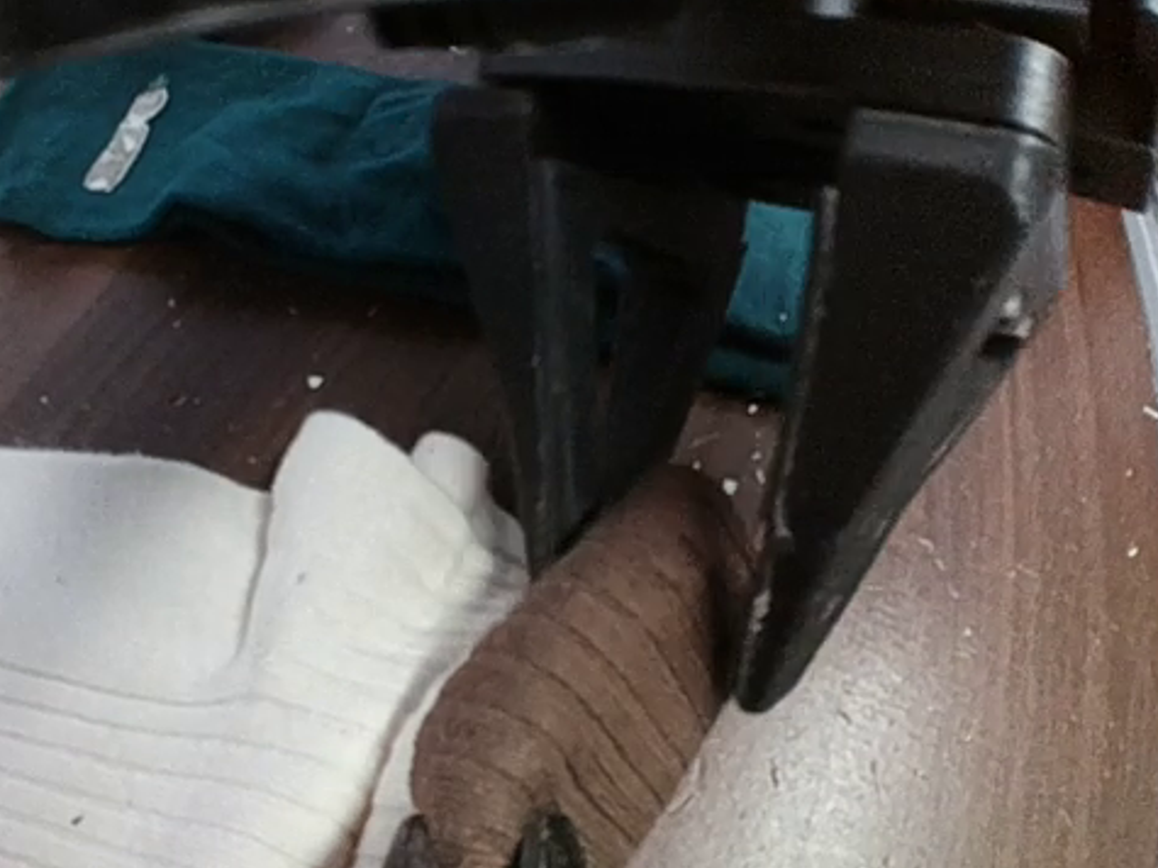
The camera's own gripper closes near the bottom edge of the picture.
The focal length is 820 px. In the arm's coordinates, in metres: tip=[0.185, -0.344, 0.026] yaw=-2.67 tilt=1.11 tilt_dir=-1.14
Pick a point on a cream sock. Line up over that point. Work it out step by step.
Cream sock: pixel (93, 693)
Where the gripper would land: (482, 850)
Error right in the picture ≈ -0.060 m
Error up in the picture ≈ 0.021 m
Picture right, in the arm's axes = (cos(yaw), sin(yaw)) = (cos(-2.67), sin(-2.67)) = (-0.891, -0.454)
Picture up, in the arm's axes = (-sin(yaw), cos(yaw)) = (0.454, -0.891)
Move = error right * picture right + error up * picture up = -0.060 * (-0.891, -0.454) + 0.021 * (0.454, -0.891) = (0.063, 0.009) m
Target = tip + move = (0.185, -0.344) + (0.063, 0.009) = (0.248, -0.335) m
Distance to move = sqrt(0.063^2 + 0.009^2) = 0.064 m
Lined up before the move (within 0.02 m)? 0.064 >= 0.02, so no
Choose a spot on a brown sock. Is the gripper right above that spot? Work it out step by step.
Brown sock: pixel (581, 710)
Where the gripper would land: (482, 850)
Error right in the picture ≈ 0.011 m
Error up in the picture ≈ 0.015 m
Picture right, in the arm's axes = (cos(yaw), sin(yaw)) = (cos(-2.67), sin(-2.67)) = (-0.891, -0.454)
Picture up, in the arm's axes = (-sin(yaw), cos(yaw)) = (0.454, -0.891)
Move = error right * picture right + error up * picture up = 0.011 * (-0.891, -0.454) + 0.015 * (0.454, -0.891) = (-0.003, -0.018) m
Target = tip + move = (0.185, -0.344) + (-0.003, -0.018) = (0.182, -0.362) m
Distance to move = sqrt((-0.003)^2 + (-0.018)^2) = 0.018 m
Lined up (within 0.02 m)? 0.018 < 0.02, so yes
